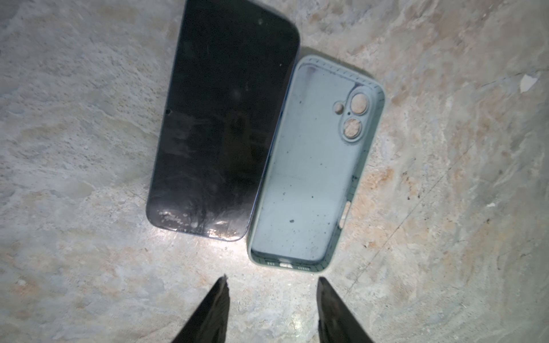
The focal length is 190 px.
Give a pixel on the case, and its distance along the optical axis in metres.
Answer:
(309, 178), 0.156 metres

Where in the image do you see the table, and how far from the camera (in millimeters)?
(89,89), 117 millimeters

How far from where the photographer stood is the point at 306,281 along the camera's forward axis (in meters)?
0.175

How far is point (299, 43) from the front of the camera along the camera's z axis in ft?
0.417

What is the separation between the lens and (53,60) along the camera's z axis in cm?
11.1

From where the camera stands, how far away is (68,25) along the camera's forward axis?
0.359 ft

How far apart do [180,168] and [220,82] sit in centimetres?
6.0

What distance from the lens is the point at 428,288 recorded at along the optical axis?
0.680ft

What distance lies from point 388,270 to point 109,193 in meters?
0.247

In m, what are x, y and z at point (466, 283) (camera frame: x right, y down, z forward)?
(0.223, 0.113, 0.217)

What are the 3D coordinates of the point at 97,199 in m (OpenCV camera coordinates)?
(-0.117, 0.015, 0.130)

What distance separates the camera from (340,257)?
7.01 inches

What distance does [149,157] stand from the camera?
5.20 inches

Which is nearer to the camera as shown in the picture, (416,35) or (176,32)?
(176,32)

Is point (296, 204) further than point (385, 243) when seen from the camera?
No

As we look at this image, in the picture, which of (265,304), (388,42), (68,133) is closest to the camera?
(68,133)

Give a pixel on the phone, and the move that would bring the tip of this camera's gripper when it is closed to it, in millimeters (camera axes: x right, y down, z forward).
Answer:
(226,127), offset (-29, -82, 37)

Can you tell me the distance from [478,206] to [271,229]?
0.217 meters

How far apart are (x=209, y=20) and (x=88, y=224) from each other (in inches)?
5.85

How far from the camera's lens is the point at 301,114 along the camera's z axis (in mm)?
146
